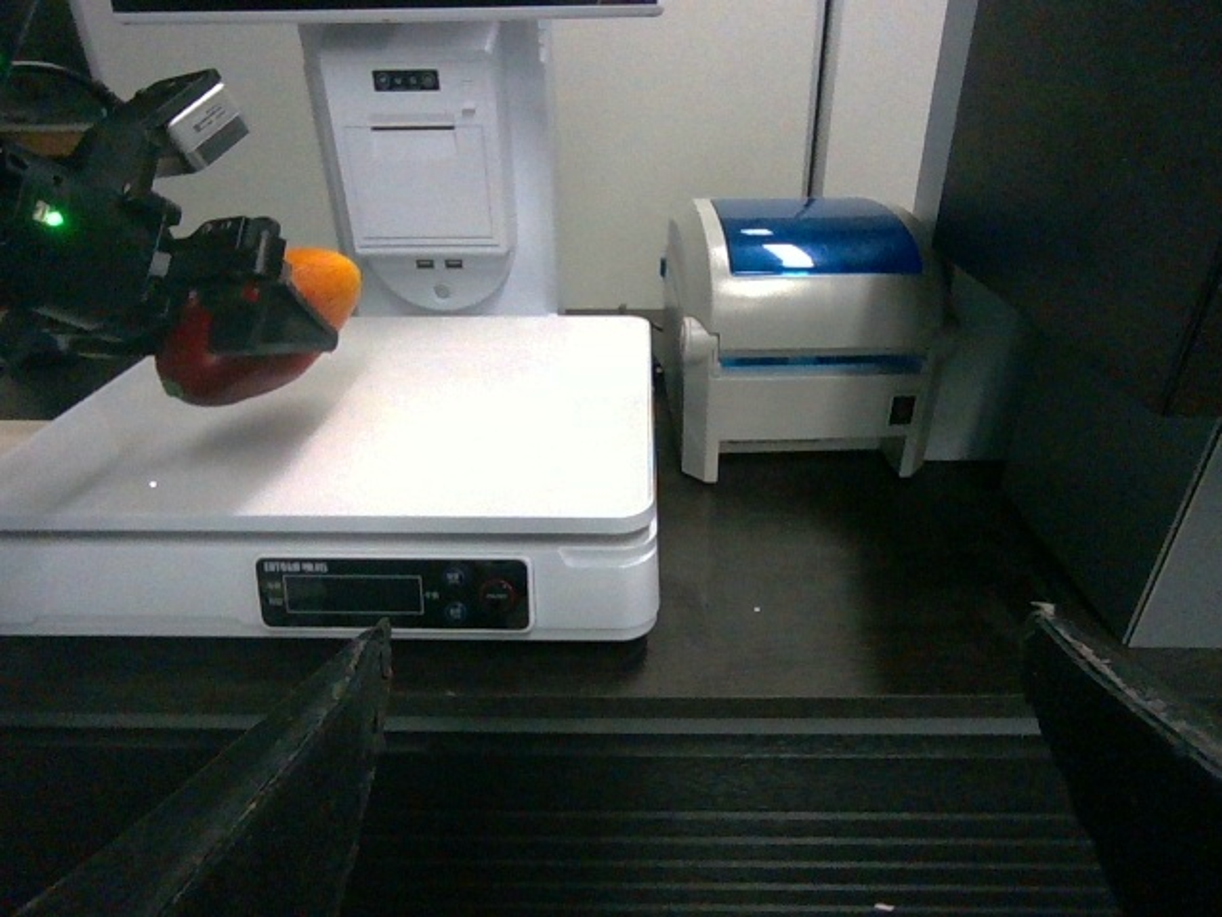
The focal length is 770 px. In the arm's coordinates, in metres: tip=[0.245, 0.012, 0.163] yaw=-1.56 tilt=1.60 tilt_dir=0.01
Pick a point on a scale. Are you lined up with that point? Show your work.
Scale: at (155, 505)
Spot straight below the gripper: below the image
Error right in the image ≈ -0.238 m
Error up in the image ≈ 0.236 m
Image right, in the arm's axes = (cos(yaw), sin(yaw)) = (cos(-1.56), sin(-1.56)) = (0.011, -1.000)
Image up, in the arm's axes = (-sin(yaw), cos(yaw)) = (1.000, 0.011)
Move = error right × image right + error up × image up = -0.238 × (0.011, -1.000) + 0.236 × (1.000, 0.011) = (0.233, 0.241) m
New position = tip + move = (0.245, 0.012) + (0.233, 0.241) = (0.478, 0.253) m
Distance to move = √(0.233² + 0.241²) = 0.335 m
Lined up (within 0.02 m)? 0.335 ≥ 0.02, so no
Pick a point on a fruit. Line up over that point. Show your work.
Fruit: at (201, 377)
Spot straight below the gripper: below the image
Error right in the image ≈ -0.202 m
Error up in the image ≈ 0.241 m
Image right, in the arm's axes = (cos(yaw), sin(yaw)) = (cos(-1.56), sin(-1.56)) = (0.011, -1.000)
Image up, in the arm's axes = (-sin(yaw), cos(yaw)) = (1.000, 0.011)
Move = error right × image right + error up × image up = -0.202 × (0.011, -1.000) + 0.241 × (1.000, 0.011) = (0.239, 0.205) m
New position = tip + move = (0.245, 0.012) + (0.239, 0.205) = (0.484, 0.217) m
Distance to move = √(0.239² + 0.205²) = 0.315 m
Already lined up (within 0.02 m)? 0.315 ≥ 0.02, so no
